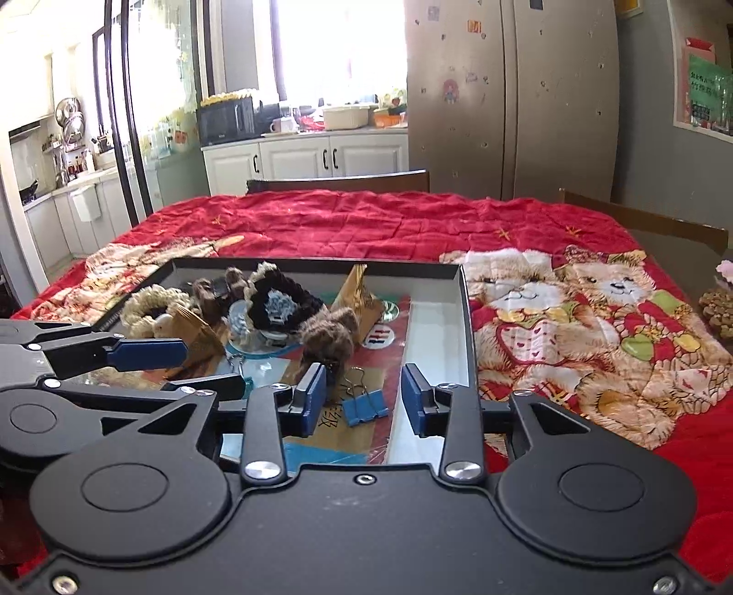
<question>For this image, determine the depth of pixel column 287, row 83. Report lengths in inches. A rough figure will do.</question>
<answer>82 in</answer>
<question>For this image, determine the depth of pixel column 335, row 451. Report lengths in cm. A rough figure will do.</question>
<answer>18 cm</answer>
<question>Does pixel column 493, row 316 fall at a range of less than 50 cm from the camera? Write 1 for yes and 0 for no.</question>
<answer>1</answer>
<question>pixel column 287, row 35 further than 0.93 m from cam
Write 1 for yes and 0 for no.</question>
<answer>1</answer>
